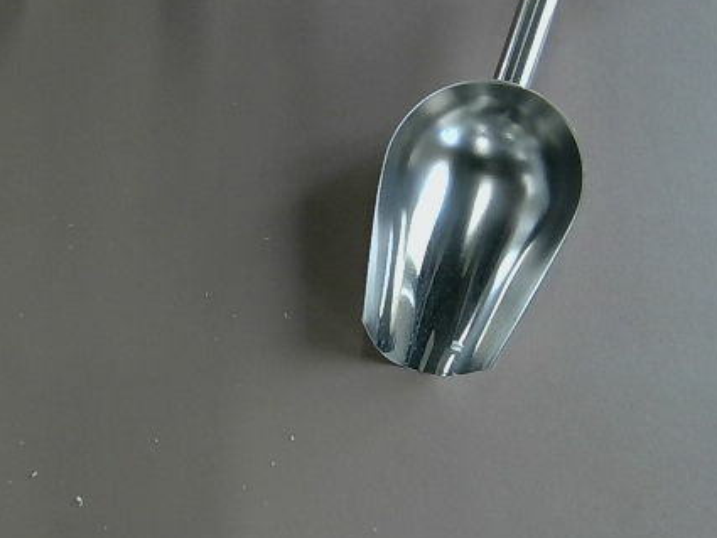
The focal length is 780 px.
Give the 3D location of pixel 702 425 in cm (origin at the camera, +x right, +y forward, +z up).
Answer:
(17.5, 41.2, -8.0)

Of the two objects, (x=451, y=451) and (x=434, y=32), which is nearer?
(x=451, y=451)

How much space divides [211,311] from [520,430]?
0.171 m

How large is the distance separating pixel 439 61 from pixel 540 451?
0.705 ft

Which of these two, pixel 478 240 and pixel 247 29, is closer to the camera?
pixel 478 240

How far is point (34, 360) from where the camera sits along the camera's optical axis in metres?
0.397

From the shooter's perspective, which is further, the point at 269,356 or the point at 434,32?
the point at 434,32

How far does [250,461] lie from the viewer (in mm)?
396

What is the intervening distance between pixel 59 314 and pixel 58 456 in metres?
0.073

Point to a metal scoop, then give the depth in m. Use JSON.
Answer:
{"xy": [473, 235], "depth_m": 0.400}

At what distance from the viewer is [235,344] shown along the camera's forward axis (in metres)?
0.405

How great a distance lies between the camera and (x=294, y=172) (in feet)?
1.382

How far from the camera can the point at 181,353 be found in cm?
40.2

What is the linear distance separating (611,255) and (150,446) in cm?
26.1

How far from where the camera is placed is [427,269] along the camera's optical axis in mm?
398

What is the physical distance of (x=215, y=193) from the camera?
0.417m

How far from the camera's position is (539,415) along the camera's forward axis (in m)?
0.408

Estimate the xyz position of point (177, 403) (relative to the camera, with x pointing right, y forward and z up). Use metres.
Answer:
(-0.094, 0.398, -0.070)
